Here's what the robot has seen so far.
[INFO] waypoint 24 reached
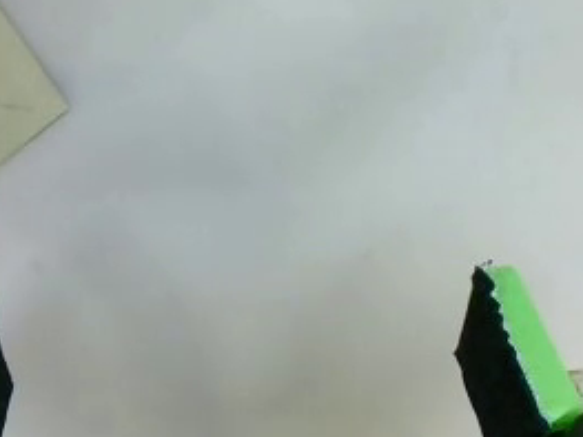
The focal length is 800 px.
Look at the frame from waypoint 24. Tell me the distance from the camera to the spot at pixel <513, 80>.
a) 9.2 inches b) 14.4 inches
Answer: a
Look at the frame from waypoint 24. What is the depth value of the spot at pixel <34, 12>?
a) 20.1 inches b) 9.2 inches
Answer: b
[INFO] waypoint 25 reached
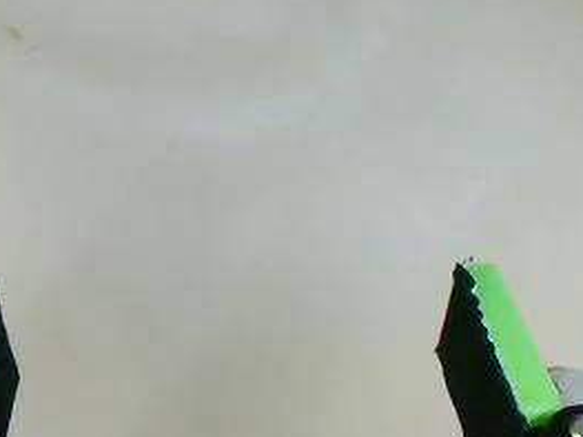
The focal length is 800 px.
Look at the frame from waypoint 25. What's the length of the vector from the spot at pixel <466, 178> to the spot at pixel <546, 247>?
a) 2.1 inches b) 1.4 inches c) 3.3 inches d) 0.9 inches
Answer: a
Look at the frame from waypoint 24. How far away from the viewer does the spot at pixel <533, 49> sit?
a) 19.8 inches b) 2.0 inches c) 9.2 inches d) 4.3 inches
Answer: c
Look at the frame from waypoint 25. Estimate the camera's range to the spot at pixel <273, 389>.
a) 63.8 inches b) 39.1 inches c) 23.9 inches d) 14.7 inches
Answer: d
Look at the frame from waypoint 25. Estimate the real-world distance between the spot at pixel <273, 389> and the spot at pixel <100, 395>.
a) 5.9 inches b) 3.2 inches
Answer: b
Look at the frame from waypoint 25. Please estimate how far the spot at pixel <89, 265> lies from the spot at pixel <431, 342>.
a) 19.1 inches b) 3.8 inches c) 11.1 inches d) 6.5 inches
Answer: d
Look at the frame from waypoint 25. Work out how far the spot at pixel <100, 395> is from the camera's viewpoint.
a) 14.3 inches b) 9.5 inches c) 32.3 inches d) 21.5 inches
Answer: a
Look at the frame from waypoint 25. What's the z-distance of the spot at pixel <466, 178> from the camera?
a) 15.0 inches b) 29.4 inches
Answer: a
